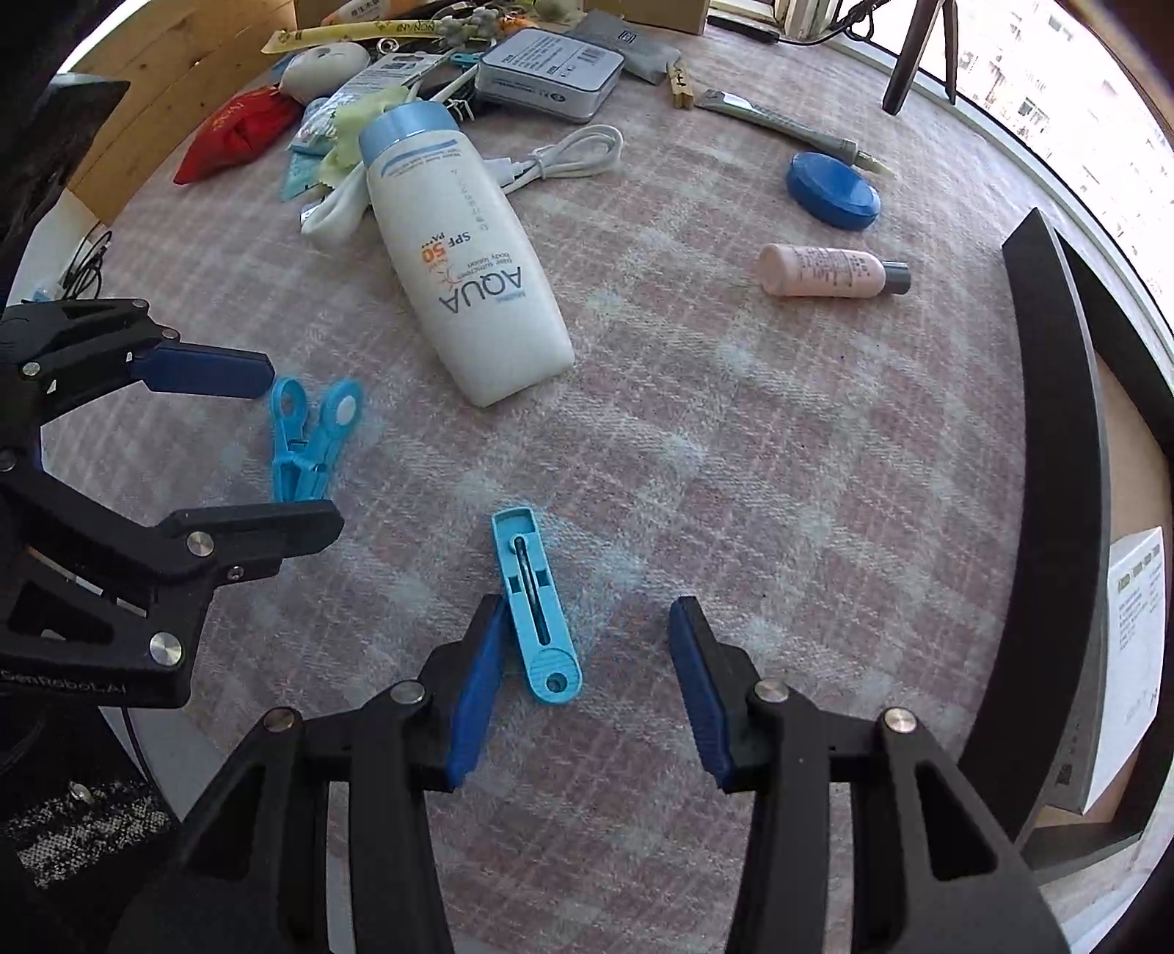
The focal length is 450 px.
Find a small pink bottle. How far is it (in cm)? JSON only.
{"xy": [789, 269], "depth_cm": 13.3}
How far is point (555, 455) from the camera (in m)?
0.136
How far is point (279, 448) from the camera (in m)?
0.124
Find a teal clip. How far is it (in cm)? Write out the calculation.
Location: (540, 624)
Edge pixels: (511, 613), (558, 599)
Size in pixels = √((558 − 511)² + (613 − 599)²) = 49 px
Actual size ≈ 1.3 cm
Distance = focal length × actual size / size in pixels = 450 × 1.3 / 49 = 11.9 cm
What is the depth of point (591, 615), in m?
0.125
